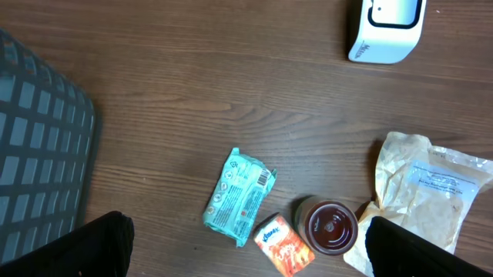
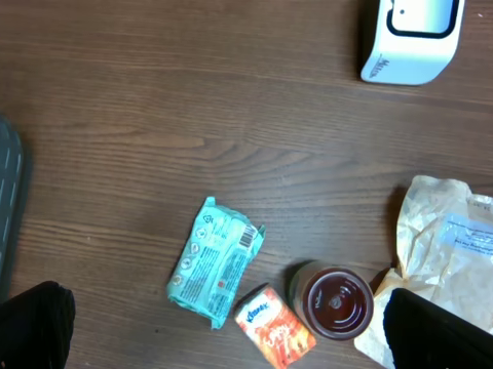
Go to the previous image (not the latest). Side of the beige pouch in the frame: right.
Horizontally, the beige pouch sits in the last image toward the right.
